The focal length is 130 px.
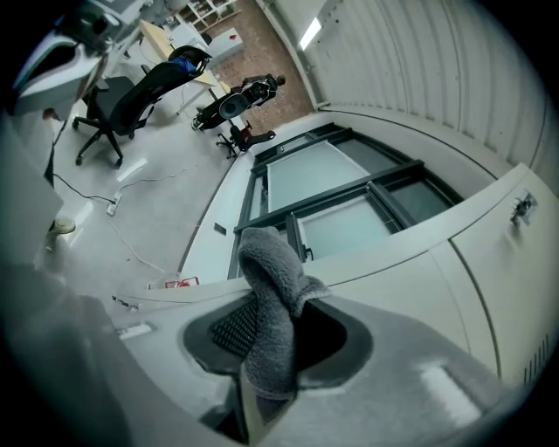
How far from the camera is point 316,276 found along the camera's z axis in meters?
0.12

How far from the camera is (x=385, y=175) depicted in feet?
3.36

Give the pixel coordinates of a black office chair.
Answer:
(118,99)

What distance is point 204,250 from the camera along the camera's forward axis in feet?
3.47

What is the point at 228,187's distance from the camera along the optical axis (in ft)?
5.87

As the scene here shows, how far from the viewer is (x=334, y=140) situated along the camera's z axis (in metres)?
2.25

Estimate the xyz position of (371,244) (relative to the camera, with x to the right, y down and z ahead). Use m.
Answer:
(0.092, 0.020, 0.117)

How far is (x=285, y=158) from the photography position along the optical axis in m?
2.51

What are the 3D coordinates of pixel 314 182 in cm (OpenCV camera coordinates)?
(42.7, -52.0, 158.5)

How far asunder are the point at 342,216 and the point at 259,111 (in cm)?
408.9

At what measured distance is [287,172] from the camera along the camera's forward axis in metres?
2.08

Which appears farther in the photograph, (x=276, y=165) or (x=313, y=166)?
(x=276, y=165)

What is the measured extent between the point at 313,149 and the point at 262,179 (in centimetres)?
116.9

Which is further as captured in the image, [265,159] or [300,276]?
[265,159]

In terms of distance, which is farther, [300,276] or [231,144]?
[231,144]

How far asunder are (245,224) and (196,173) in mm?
1099

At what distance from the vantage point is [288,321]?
0.08 meters

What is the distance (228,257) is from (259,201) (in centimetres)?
122.7
